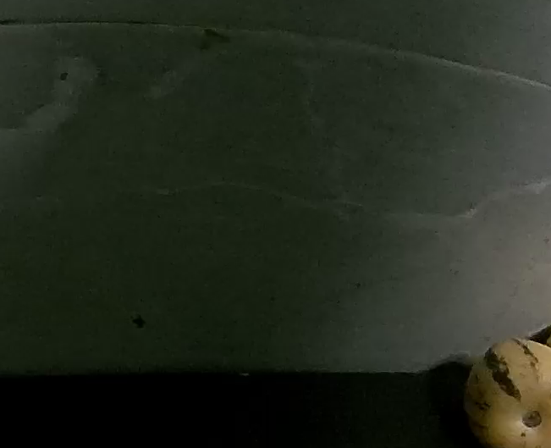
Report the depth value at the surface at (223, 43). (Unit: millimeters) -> 167mm.
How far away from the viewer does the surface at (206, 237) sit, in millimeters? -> 203mm.
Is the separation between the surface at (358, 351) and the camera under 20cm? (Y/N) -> N.
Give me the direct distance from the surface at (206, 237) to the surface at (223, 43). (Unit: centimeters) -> 6.6cm.
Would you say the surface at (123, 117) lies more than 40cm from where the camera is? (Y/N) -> N.
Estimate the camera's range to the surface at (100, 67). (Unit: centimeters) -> 16.1cm.
